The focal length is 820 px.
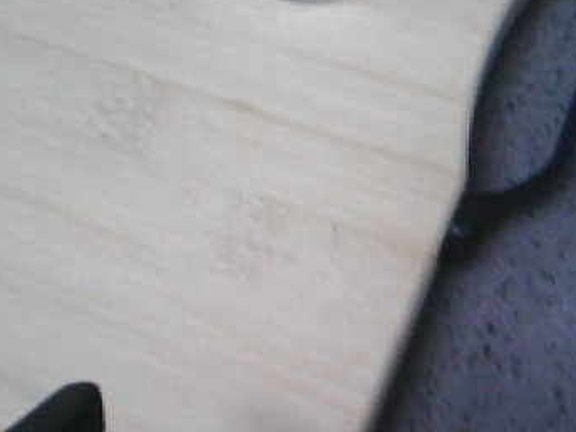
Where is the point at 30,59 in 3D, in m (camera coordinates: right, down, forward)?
(-0.064, -0.040, 0.217)

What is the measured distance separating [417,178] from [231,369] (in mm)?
60

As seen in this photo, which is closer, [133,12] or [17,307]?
[17,307]

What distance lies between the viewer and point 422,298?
0.611 ft

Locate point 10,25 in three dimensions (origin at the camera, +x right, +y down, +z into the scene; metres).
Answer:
(-0.071, -0.049, 0.222)

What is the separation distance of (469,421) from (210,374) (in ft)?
0.194

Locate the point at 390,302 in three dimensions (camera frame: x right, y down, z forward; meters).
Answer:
(0.022, 0.019, 0.178)

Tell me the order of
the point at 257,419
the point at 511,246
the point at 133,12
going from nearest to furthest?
the point at 257,419, the point at 511,246, the point at 133,12

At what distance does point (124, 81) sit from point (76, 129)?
0.66 inches

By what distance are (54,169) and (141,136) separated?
0.071 feet

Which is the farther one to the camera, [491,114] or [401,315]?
[491,114]

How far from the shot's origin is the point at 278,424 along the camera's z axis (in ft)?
0.565

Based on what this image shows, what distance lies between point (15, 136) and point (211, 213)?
0.177ft

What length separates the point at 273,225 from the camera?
189 mm

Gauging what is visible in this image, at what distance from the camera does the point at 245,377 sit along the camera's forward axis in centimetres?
17.7

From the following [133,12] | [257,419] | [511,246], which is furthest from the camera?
[133,12]

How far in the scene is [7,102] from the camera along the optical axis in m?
0.213

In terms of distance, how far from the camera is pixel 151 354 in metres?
0.183

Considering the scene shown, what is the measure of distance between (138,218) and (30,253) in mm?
25

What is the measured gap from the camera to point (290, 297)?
0.598 ft

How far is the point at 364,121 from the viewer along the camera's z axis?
195mm

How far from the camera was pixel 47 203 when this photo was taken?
7.90 inches
